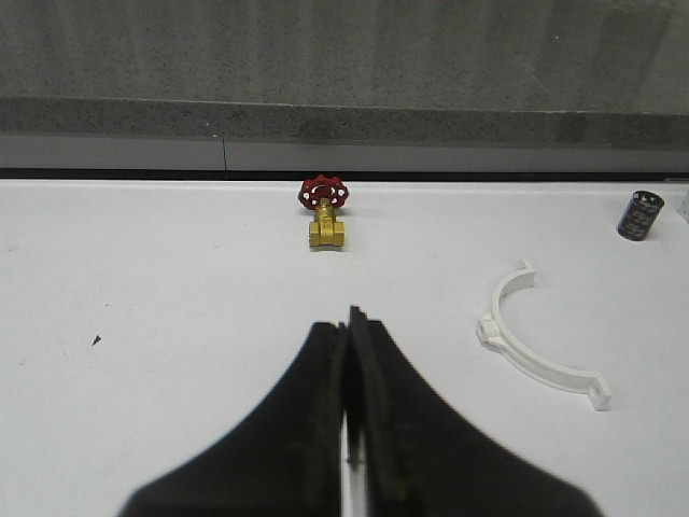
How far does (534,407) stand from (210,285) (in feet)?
0.93

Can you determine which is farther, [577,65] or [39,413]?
[577,65]

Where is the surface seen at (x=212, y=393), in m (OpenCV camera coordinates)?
(-0.097, 0.116, 0.385)

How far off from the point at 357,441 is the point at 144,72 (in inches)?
22.57

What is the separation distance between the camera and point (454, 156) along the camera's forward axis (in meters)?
0.61

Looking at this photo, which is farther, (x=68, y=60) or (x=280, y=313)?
(x=68, y=60)

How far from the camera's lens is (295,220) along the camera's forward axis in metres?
0.55

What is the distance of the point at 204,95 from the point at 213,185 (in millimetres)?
99

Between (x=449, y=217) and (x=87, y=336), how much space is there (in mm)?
365

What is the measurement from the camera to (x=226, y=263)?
495 mm

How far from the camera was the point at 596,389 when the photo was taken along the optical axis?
0.40 meters

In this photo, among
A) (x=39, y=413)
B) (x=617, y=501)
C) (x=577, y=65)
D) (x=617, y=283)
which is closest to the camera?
(x=617, y=501)

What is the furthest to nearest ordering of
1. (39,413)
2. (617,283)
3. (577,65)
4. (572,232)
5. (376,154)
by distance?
(577,65) → (376,154) → (572,232) → (617,283) → (39,413)

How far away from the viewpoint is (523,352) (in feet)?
1.35

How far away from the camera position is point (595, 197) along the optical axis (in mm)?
618

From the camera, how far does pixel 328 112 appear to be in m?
0.55

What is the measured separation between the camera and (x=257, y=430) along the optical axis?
7.5 cm

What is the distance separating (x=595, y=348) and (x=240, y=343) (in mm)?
291

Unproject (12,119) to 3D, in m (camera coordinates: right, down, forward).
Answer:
(-0.334, -0.116, 0.534)

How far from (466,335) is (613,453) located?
0.430ft

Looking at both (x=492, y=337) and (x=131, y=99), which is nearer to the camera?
(x=492, y=337)

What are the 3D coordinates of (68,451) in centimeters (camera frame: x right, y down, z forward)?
(-18.0, 14.1, 34.6)

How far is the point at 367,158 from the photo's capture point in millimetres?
609
